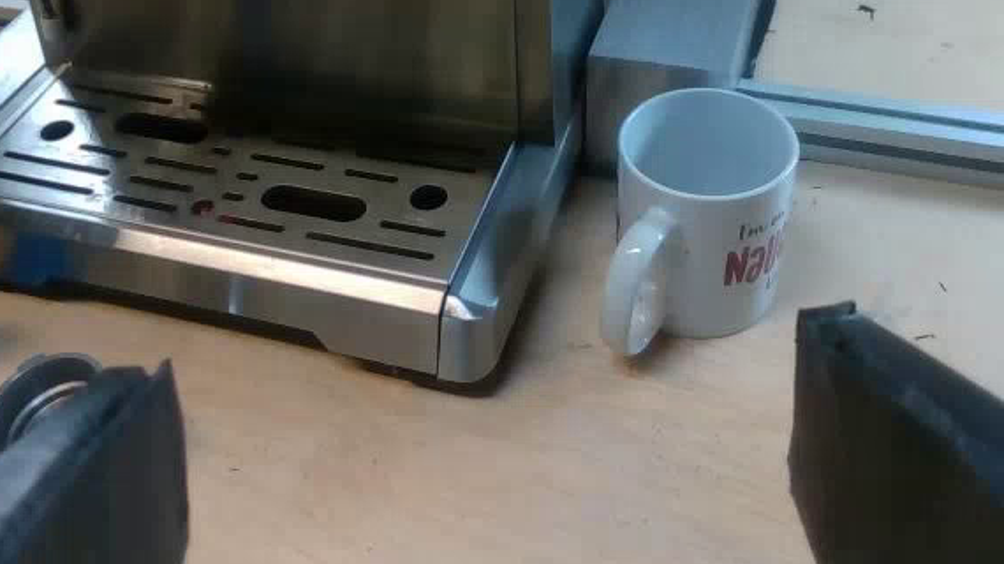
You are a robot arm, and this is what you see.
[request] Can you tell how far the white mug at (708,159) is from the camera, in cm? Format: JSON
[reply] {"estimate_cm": 54.1}
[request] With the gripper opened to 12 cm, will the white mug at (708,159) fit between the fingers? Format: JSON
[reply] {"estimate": true}
